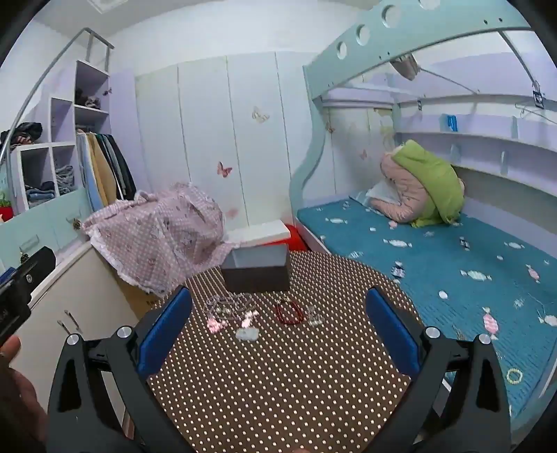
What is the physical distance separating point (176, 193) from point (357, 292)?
124.2 cm

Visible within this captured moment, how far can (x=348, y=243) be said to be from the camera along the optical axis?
1187mm

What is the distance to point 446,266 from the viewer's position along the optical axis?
0.781m

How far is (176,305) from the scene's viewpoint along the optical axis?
0.301 feet

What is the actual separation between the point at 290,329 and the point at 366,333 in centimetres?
13.2

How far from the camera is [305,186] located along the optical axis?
1.770 m

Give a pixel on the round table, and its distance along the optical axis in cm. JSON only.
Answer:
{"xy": [278, 390], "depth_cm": 23.5}

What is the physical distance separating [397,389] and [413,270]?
788 millimetres

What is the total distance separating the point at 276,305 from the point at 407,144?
4.722ft

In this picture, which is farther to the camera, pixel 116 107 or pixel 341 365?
pixel 116 107

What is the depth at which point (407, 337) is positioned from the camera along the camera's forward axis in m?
0.065

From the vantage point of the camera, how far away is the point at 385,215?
57.05 inches

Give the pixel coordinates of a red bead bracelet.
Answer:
(289, 313)

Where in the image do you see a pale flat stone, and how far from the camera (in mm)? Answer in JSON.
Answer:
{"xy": [246, 334], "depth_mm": 341}

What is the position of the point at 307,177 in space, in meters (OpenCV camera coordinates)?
(0.246, -0.414, 1.744)

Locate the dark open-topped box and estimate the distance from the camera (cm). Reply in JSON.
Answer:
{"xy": [256, 269], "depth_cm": 43.5}

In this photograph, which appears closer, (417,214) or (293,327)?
(293,327)

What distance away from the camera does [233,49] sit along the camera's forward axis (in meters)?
1.268

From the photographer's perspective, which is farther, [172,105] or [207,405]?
[172,105]

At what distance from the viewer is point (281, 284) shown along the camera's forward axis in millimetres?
446

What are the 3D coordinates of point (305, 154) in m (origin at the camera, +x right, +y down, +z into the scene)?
(0.221, -0.599, 1.693)
